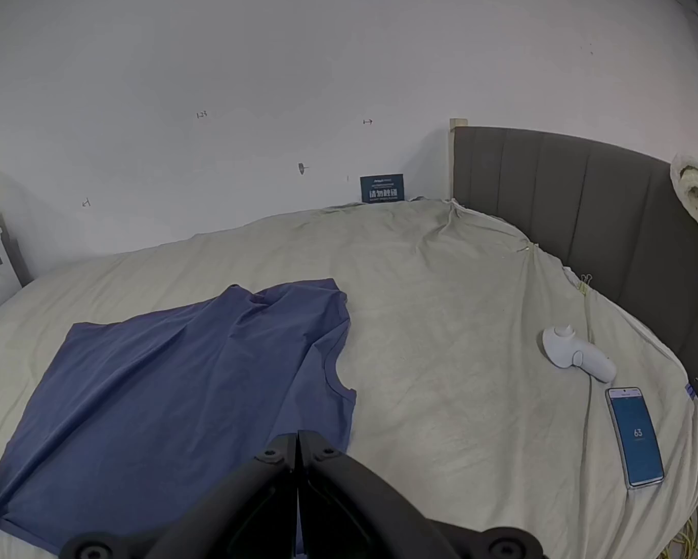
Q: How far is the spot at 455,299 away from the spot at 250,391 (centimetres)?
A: 37.0 centimetres
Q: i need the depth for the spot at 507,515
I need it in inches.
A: 7.6 inches
